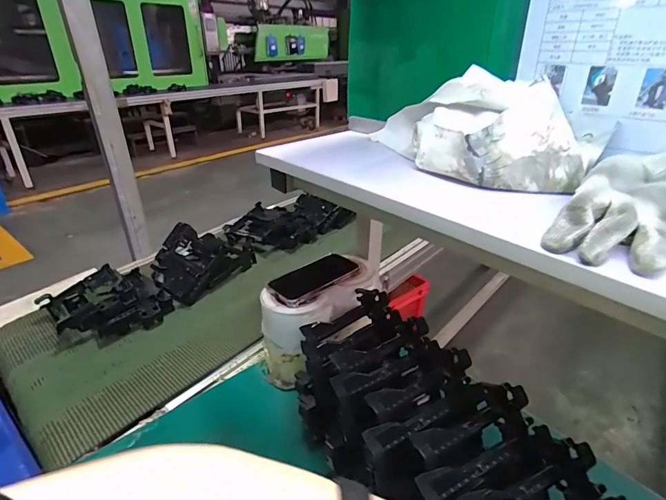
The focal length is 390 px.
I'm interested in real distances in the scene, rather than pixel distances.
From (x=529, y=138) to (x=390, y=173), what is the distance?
0.676 feet

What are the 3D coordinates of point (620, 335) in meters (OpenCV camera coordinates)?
(1.366, 0.406, 1.845)

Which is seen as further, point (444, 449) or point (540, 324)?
point (540, 324)

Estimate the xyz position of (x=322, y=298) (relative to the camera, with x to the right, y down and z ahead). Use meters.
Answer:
(-0.017, 0.082, 0.652)

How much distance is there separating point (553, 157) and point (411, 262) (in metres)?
0.776

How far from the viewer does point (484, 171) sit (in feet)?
1.304

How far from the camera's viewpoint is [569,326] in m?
1.948

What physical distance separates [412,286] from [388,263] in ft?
1.740

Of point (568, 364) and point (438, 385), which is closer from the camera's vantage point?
point (438, 385)

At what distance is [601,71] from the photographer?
392 millimetres

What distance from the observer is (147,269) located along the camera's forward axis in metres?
1.041

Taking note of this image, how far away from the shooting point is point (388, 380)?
52.5 cm

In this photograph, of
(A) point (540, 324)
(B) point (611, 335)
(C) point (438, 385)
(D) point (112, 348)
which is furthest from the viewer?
(A) point (540, 324)

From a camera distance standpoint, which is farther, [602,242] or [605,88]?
[605,88]

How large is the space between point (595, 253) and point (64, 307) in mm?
993

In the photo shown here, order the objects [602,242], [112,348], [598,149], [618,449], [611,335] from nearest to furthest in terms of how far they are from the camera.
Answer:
1. [602,242]
2. [598,149]
3. [112,348]
4. [618,449]
5. [611,335]

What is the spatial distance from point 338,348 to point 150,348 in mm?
469

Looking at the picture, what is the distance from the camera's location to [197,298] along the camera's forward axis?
0.938m

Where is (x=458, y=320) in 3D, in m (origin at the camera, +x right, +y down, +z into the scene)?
(0.570, 0.318, 1.760)

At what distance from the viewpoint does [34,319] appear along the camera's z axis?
0.886 m

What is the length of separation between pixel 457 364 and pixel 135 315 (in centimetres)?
67.5

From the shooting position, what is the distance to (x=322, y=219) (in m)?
1.244

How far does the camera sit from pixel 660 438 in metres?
1.535
